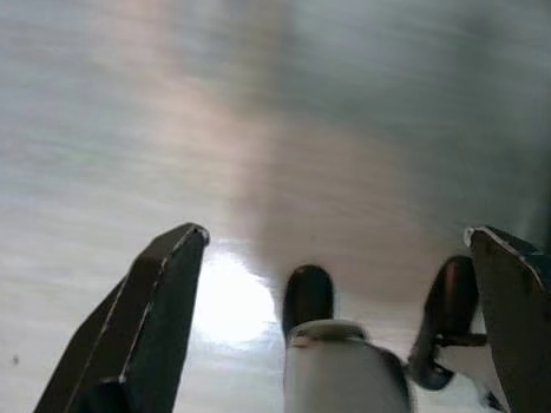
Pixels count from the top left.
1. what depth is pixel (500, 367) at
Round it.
I'd say 0.10 m.
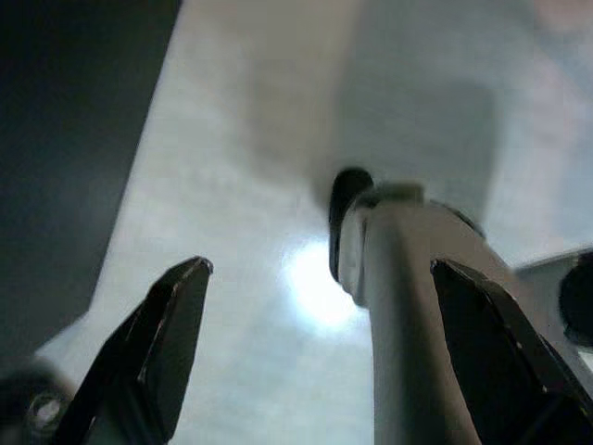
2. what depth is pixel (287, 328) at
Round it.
I'd say 0.63 m.
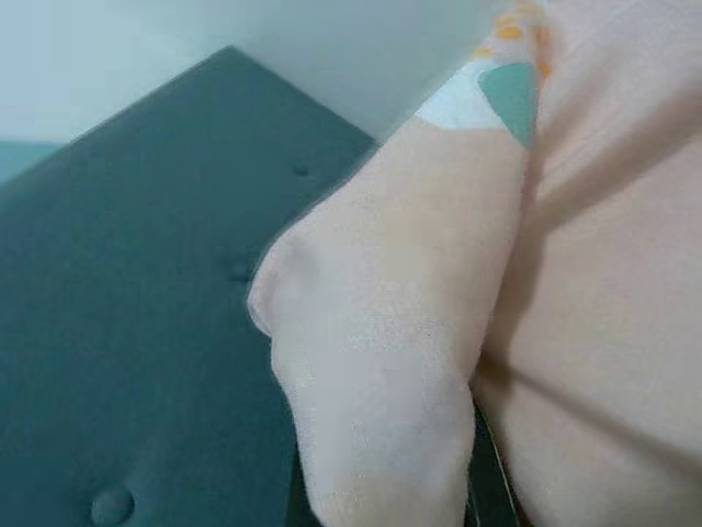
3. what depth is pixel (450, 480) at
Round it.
I'd say 0.06 m.
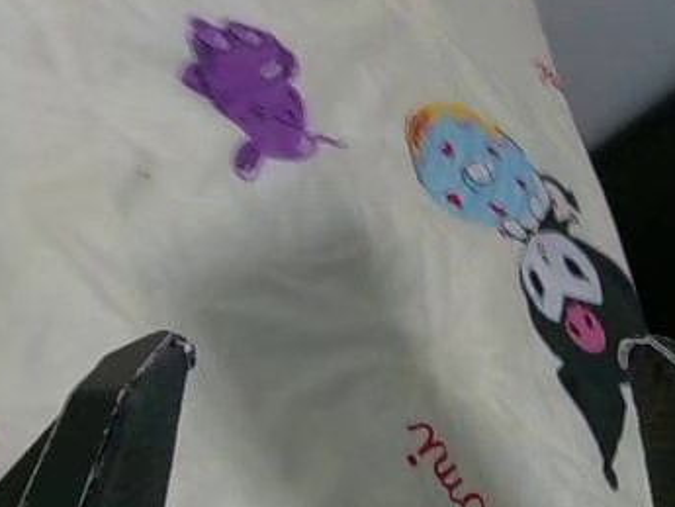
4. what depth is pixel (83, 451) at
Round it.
I'd say 0.08 m.
